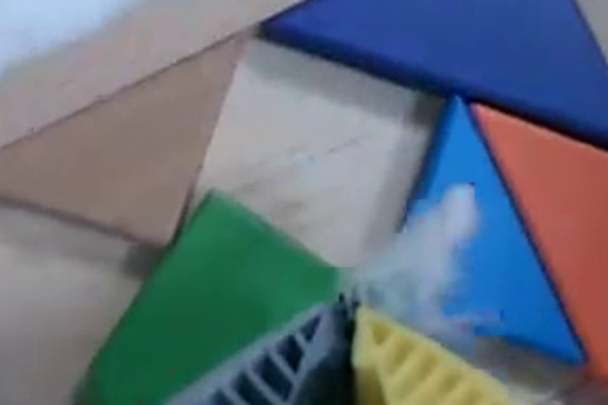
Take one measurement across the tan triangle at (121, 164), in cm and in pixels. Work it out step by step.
Physical size ≈ 2.4 cm
Opposite edges: (93, 104), (160, 244)
Size in the image = √((160 - 93)² + (244 - 104)²) = 155 px
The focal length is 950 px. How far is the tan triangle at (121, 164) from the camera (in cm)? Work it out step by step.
Distance from the camera = focal length × physical size / size in the image = 950 × 2.4 / 155 = 14.7 cm
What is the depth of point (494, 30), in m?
0.158
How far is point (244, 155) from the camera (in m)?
0.157
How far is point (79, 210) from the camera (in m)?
0.150
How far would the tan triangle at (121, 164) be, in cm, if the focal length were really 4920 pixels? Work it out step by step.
Distance from the camera = focal length × physical size / size in the image = 4920 × 2.4 / 155 = 76.2 cm
